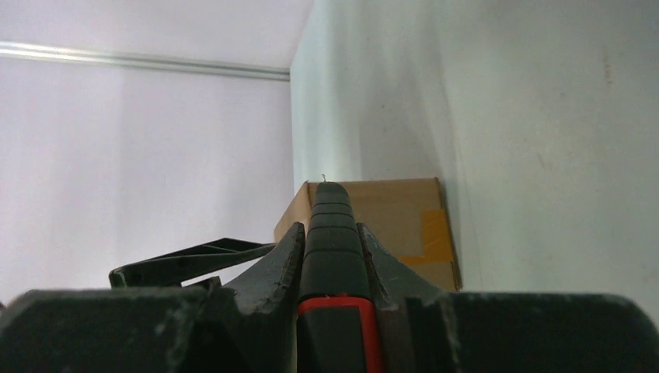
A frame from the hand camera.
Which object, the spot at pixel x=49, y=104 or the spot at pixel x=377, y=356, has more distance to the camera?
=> spot at pixel x=49, y=104
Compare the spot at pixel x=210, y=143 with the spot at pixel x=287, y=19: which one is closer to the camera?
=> spot at pixel x=287, y=19
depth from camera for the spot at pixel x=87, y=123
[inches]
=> 32.4
